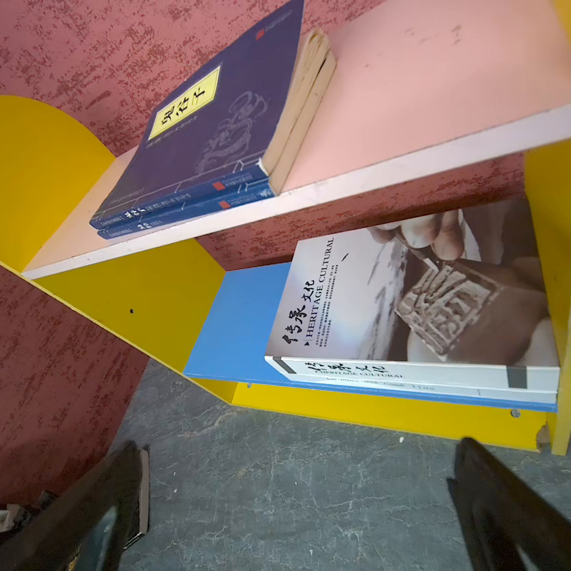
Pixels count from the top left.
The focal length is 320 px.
how much do we shift the wrist sideways to center the fingers on the top navy book @ (210, 127)
(Unit: inches)

left 2.2

you need to point at the top navy book @ (210, 127) - up or down in your camera picture?

up

Guess how far the yellow label @ (198, 96) is from the lens. (Unit: inches) Number only.

9.8

what in-plane offset gets the end effector aligned with the yellow label @ (198, 96) in the wrist cam view
(Unit: inches)

left 3.0 and up 3.8

